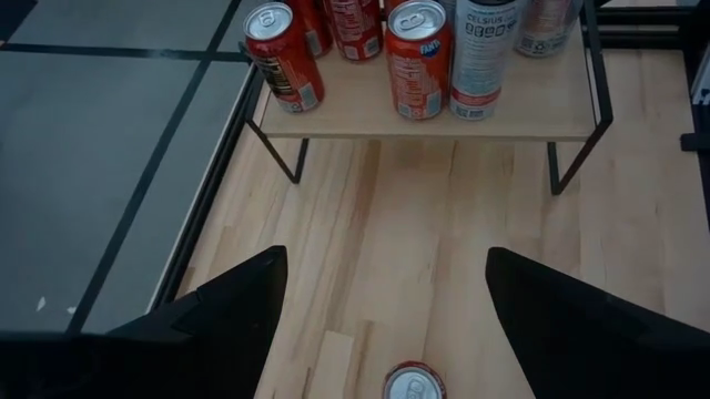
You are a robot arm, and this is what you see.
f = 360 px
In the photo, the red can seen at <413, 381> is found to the right of the gripper.
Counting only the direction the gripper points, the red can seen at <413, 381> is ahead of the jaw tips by 0.168 m.
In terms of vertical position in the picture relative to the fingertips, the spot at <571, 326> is further down.
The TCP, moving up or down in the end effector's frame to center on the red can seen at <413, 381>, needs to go 0.224 m down.
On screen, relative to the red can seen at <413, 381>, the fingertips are higher.
